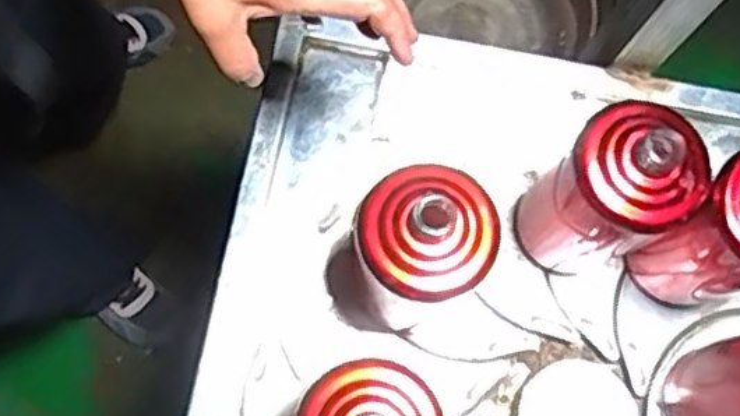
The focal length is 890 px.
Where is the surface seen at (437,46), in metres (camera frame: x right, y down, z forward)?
(0.056, -0.134, 0.735)

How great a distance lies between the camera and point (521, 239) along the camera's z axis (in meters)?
0.706

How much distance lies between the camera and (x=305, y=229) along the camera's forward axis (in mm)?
695

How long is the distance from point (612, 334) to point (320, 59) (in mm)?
318

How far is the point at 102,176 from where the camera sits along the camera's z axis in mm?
1376

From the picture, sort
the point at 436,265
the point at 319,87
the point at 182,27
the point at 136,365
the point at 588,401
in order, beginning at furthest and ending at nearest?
the point at 182,27 → the point at 136,365 → the point at 319,87 → the point at 588,401 → the point at 436,265

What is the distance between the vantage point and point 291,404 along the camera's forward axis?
66.8 cm

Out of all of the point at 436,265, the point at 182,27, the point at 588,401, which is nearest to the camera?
the point at 436,265

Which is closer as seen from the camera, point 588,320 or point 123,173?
point 588,320

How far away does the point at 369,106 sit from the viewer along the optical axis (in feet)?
2.402

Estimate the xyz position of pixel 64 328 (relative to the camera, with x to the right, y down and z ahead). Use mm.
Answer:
(-453, 179, 1326)

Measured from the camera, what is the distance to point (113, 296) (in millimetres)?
1291

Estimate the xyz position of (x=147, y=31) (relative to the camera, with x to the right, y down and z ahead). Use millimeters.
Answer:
(-365, -290, 1444)

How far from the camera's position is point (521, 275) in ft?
2.325

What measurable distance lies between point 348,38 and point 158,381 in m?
0.762

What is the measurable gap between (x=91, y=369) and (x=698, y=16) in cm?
100.6

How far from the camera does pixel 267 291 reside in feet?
2.219

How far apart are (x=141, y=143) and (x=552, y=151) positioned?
2.859 ft

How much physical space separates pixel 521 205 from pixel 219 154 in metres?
0.839

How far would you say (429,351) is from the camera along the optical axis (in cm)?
68.2

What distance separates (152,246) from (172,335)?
0.461ft

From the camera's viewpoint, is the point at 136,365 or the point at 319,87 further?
the point at 136,365
